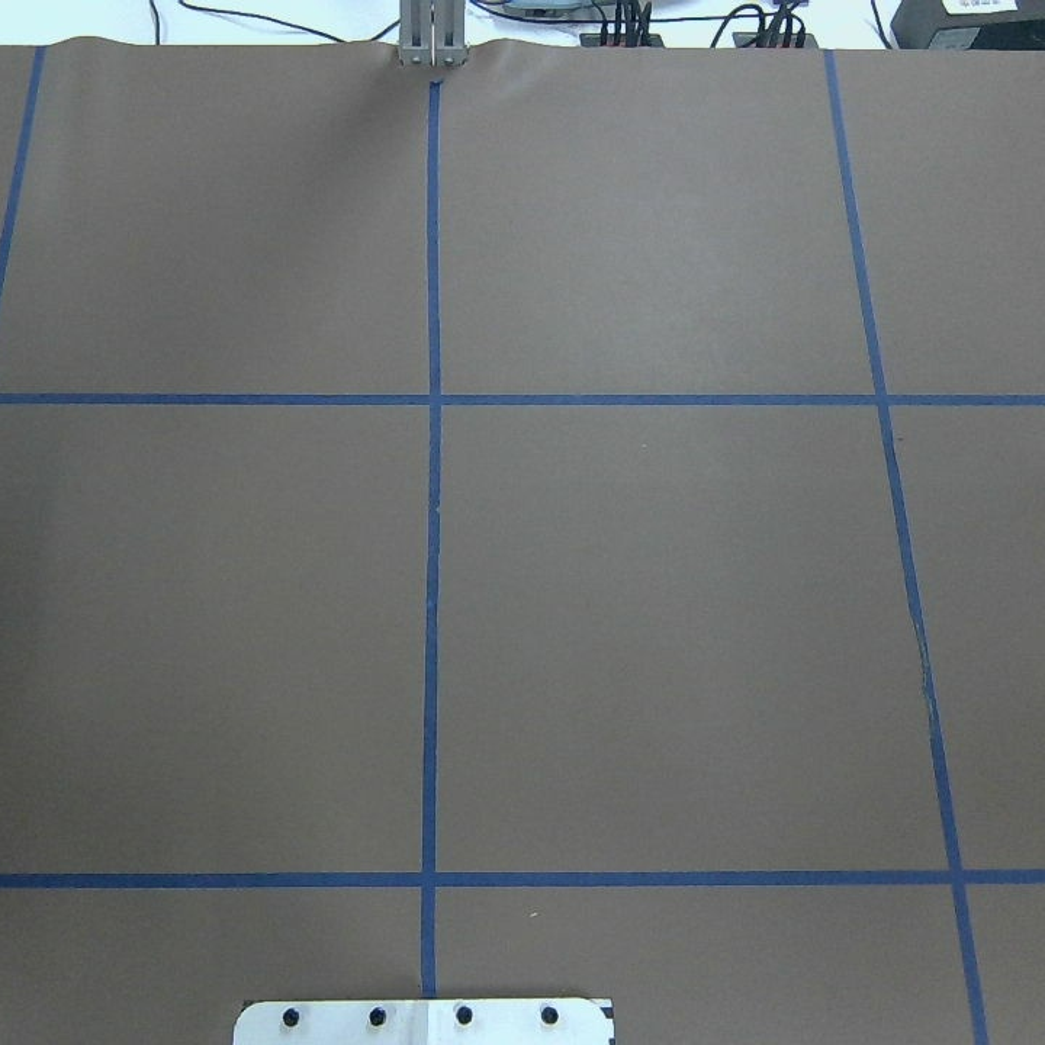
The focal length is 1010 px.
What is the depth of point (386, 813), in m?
0.78
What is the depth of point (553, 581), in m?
0.85
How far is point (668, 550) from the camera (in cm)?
85.4
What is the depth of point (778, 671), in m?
0.82
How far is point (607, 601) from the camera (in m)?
0.84
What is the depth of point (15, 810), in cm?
76.9
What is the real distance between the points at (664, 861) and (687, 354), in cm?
44.4
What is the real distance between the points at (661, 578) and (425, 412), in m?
0.25
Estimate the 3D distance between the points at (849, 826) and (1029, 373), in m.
0.45
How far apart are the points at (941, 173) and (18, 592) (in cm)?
94.5
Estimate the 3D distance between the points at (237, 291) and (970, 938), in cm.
81.0
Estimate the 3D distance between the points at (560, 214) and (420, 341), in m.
0.20
